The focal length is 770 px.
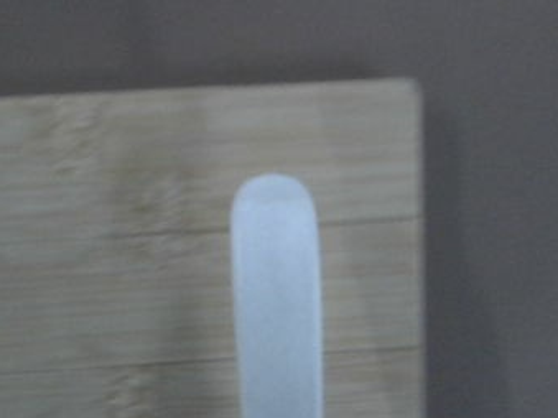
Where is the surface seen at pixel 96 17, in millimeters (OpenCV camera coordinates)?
(-54, -56, 219)

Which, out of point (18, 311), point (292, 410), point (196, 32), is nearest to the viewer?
point (292, 410)

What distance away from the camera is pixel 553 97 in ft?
0.790

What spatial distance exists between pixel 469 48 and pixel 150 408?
0.141m

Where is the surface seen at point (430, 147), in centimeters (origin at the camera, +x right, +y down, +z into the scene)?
(4.6, -1.9, 23.5)

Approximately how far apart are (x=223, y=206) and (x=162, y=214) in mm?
17

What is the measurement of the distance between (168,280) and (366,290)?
2.14 inches

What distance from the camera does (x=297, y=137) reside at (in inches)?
8.35

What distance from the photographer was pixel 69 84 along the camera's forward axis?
0.218 meters

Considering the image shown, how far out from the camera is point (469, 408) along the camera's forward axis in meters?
0.238

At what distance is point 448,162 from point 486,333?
5.3cm

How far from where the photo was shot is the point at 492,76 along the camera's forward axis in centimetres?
23.6

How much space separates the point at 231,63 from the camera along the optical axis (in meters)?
0.225

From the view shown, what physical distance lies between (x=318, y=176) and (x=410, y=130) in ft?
0.096

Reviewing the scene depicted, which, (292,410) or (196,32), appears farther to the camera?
(196,32)

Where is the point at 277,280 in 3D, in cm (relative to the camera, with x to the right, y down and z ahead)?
(0.0, 1.3, 14.1)

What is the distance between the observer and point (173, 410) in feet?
0.683

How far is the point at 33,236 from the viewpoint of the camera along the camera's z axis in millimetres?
201

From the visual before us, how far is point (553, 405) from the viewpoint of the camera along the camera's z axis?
9.58 inches

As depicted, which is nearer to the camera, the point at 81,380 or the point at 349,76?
the point at 81,380

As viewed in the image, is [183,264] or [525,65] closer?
[183,264]

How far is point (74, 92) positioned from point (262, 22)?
0.195ft

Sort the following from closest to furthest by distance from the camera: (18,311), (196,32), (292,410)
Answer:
(292,410)
(18,311)
(196,32)
